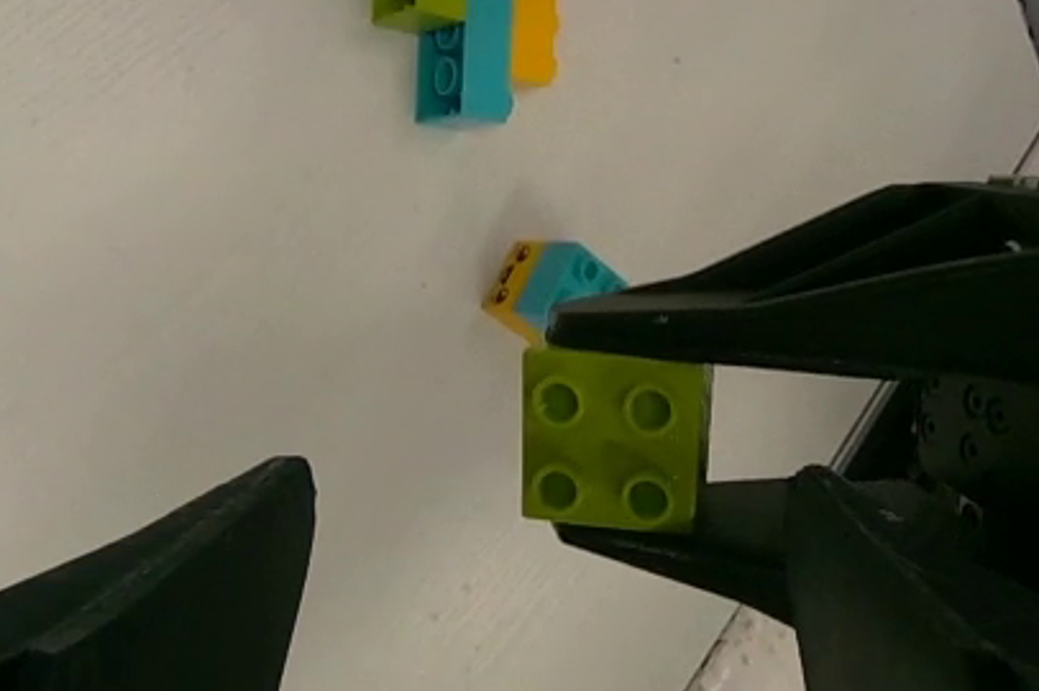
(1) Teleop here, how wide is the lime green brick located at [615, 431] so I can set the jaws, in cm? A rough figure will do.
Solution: 3
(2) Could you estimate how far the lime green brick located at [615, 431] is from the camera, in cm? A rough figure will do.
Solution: 17
